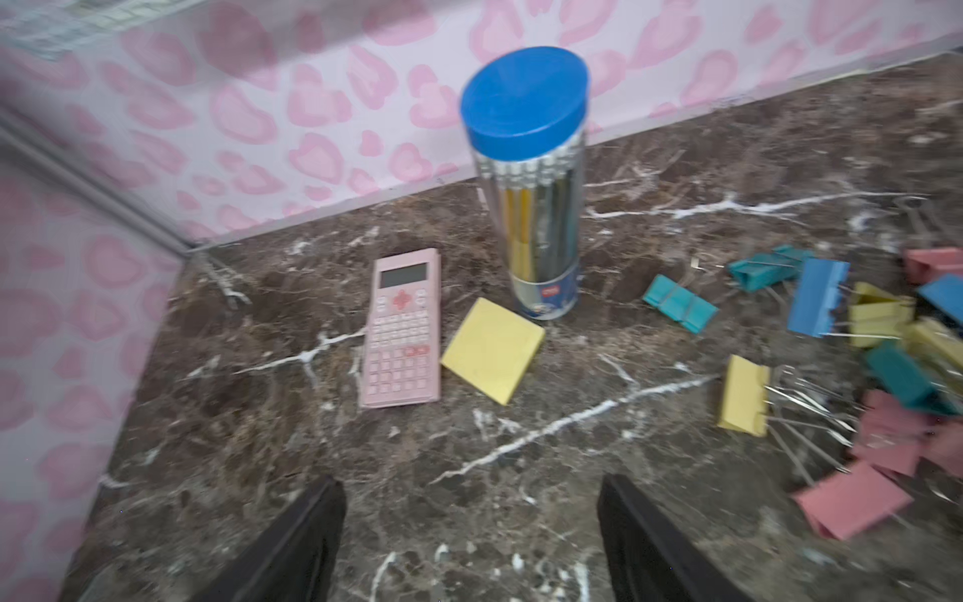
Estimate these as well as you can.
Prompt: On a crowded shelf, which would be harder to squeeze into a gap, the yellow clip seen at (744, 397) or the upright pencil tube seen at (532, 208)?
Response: The upright pencil tube.

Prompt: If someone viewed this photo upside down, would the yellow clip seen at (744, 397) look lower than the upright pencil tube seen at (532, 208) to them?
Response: No.

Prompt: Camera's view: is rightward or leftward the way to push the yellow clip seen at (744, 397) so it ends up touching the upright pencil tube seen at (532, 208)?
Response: Leftward.

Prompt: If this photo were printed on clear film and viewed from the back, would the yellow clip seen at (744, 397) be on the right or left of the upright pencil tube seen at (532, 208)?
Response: Left.

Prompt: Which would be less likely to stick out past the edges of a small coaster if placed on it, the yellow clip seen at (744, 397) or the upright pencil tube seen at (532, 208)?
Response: The yellow clip.

